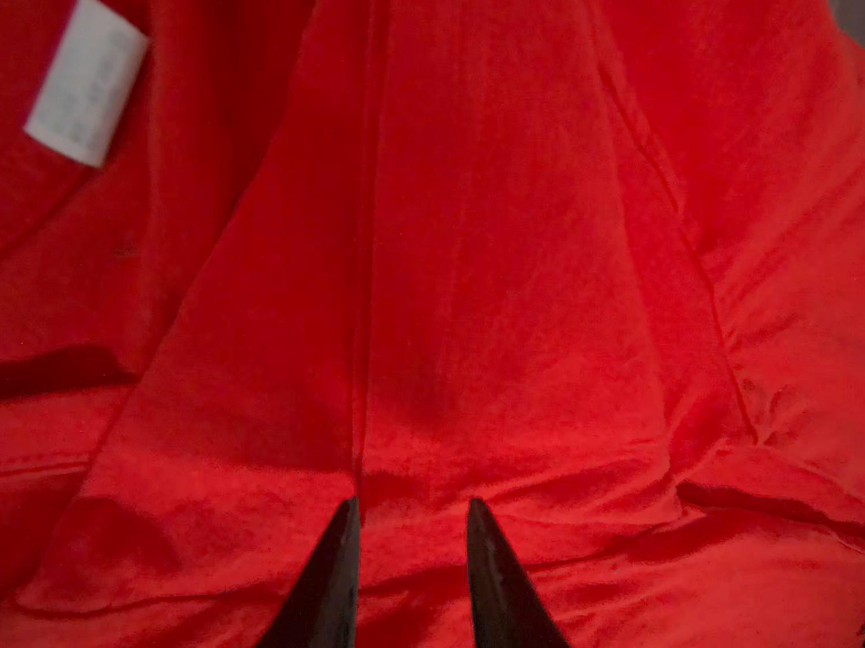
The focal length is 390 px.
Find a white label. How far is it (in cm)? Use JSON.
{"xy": [95, 65], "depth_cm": 7.1}
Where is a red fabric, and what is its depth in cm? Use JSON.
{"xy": [523, 237], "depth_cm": 9.7}
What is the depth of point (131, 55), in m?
0.074
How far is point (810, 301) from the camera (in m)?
0.137
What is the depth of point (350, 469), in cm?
10.8
